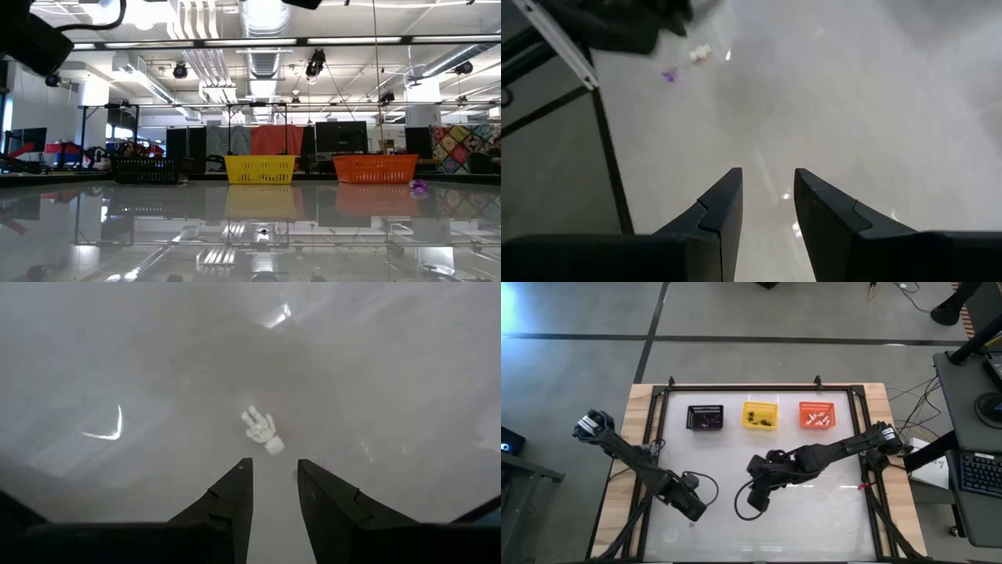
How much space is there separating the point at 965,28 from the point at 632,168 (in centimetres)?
46.0

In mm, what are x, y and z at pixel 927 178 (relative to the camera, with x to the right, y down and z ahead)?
(192, 41, 270)

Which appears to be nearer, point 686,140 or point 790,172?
point 790,172

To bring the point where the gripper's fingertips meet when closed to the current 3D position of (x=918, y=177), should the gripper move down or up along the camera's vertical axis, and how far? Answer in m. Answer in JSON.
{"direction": "down", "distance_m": 0.022}

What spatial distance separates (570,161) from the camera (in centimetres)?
40.5

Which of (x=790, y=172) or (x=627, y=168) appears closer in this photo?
(x=790, y=172)

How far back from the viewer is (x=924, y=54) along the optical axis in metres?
0.297

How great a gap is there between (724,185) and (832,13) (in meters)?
0.334

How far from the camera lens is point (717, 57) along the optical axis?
0.369 meters

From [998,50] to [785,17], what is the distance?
249mm

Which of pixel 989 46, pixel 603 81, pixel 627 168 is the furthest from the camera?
pixel 603 81

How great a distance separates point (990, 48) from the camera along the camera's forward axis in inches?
11.02

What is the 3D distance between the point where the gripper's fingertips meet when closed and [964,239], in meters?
0.076

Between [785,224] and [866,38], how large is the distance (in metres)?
0.251

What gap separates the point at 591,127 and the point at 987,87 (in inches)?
20.95

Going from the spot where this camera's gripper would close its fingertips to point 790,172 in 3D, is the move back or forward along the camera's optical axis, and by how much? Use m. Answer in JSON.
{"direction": "forward", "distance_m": 0.200}

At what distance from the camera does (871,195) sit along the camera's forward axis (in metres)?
0.281

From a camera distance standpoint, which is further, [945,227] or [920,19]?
[920,19]

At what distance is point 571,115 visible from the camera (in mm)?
423

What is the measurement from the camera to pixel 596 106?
411mm

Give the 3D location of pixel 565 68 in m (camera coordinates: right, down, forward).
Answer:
(-0.326, -0.128, 0.448)

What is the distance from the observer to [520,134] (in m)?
0.447

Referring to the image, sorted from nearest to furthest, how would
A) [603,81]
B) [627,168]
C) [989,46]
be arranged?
[989,46] → [627,168] → [603,81]

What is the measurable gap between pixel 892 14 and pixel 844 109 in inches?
5.43

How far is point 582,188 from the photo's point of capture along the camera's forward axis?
0.388 m

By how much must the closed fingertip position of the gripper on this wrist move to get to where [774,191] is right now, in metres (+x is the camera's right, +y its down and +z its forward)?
(0.021, 0.044, 0.200)

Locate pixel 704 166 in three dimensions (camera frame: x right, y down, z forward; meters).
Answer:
(-0.060, 0.034, 0.341)
